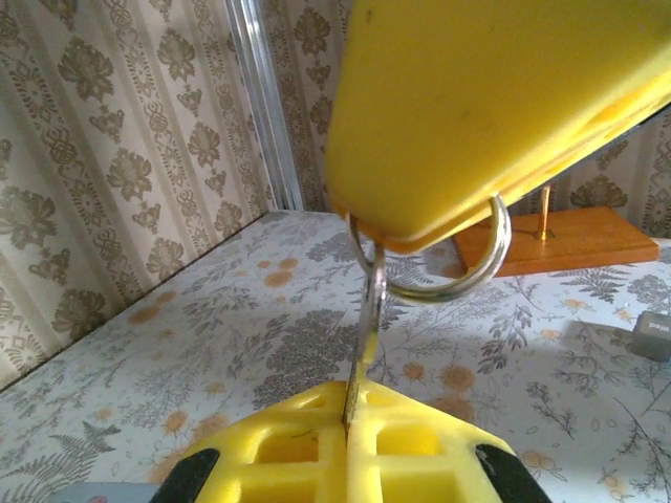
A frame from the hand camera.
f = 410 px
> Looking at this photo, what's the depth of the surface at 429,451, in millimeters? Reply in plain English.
The surface at 429,451 has a depth from the camera of 67 mm.
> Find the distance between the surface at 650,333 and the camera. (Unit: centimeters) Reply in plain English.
The camera is separated from the surface at 650,333 by 33.7 cm.
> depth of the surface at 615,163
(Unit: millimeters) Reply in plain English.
The surface at 615,163 lies at roughly 527 mm from the camera.
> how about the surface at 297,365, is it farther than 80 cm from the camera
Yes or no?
No.
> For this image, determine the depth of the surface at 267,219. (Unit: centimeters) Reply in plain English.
Looking through the camera, the surface at 267,219 is about 76.2 cm away.
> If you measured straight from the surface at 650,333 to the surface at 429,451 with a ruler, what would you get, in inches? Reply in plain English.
In the real scene, the surface at 650,333 and the surface at 429,451 are separated by 14.4 in, point to point.
